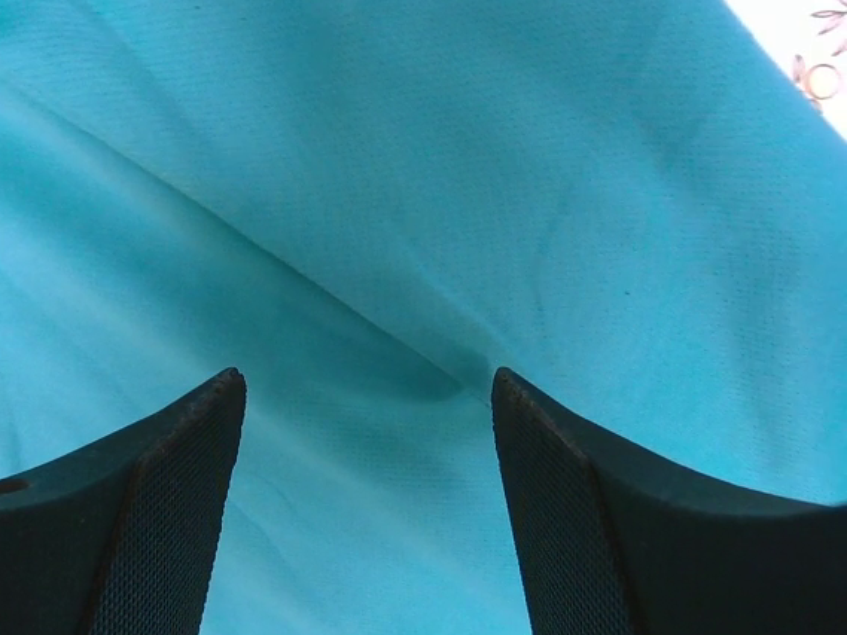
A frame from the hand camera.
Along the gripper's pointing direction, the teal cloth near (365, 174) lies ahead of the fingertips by 4 cm.
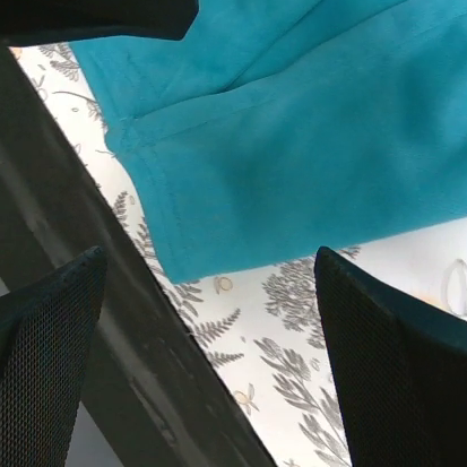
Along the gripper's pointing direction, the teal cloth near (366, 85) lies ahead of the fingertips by 6 cm.
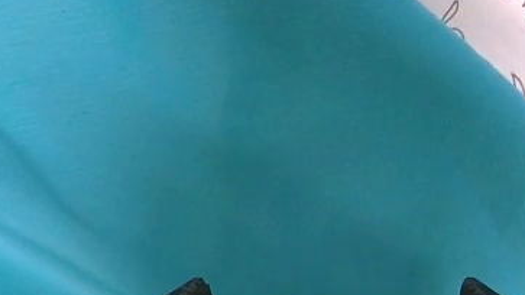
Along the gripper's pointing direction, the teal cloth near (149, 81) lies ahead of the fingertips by 4 cm.
